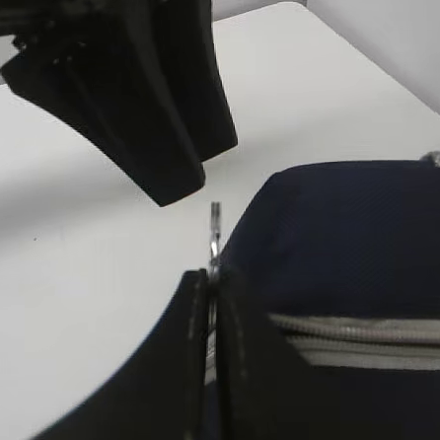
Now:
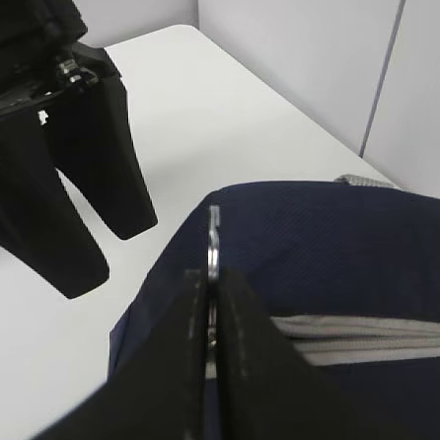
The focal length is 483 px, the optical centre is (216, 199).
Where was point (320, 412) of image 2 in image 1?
on the gripper
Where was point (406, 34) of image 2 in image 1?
out of view
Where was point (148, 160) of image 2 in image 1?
[246, 137]
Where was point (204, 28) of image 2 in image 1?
[313, 6]
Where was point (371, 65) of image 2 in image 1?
out of view
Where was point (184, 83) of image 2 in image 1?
[288, 61]
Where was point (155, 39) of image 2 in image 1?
[261, 16]
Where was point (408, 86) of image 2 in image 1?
out of view
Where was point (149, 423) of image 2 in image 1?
on the gripper
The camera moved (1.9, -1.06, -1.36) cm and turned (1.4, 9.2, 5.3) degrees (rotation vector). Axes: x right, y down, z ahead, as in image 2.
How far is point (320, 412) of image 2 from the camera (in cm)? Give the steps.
In image 1: it moves with the camera, so can't triangulate
Depth by eye ~ 6.4 cm
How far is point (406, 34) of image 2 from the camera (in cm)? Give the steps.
In image 1: out of view, so can't triangulate
Depth by eye ~ 44.7 cm
